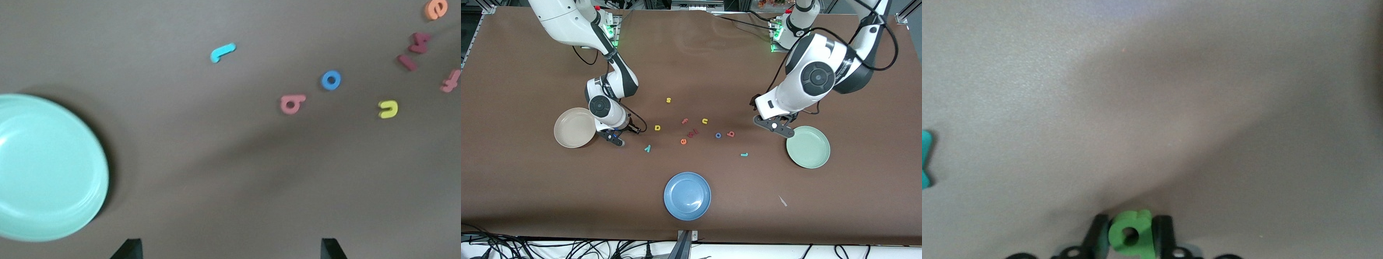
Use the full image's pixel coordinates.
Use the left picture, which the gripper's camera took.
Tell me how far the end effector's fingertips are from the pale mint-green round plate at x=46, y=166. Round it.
About 14in.
